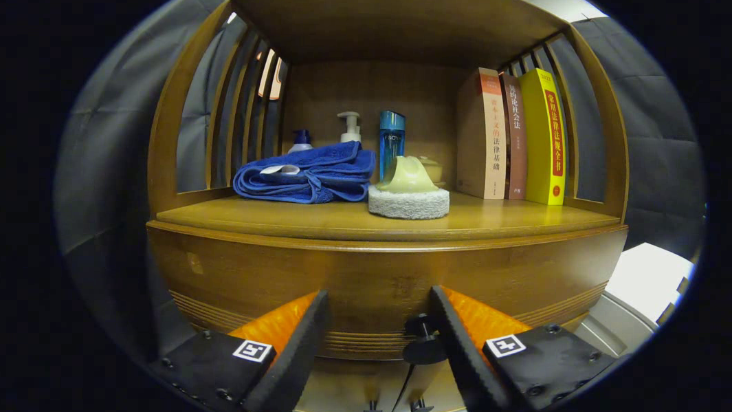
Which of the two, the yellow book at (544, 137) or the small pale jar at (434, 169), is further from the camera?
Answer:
the small pale jar
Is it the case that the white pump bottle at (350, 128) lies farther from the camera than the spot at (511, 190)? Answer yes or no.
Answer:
yes
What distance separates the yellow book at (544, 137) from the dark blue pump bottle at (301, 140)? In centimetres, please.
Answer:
around 48 centimetres
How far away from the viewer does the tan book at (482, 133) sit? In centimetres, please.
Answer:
around 34 centimetres
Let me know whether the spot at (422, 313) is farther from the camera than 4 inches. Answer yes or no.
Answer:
yes
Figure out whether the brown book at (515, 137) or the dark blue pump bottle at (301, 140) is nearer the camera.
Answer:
the brown book
